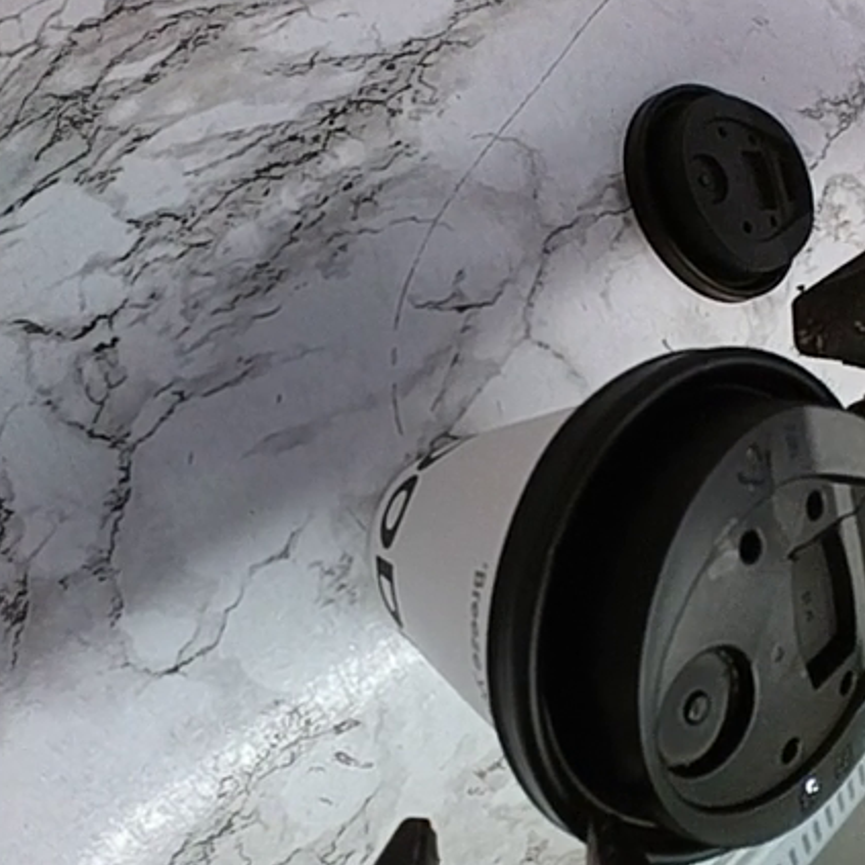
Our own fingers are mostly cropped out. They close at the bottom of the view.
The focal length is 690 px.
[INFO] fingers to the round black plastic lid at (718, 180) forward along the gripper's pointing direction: 8 in.
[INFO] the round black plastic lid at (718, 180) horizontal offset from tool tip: Right 3 in.
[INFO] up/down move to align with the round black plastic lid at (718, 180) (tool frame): Up 4 in.
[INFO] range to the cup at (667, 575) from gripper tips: 2 in.
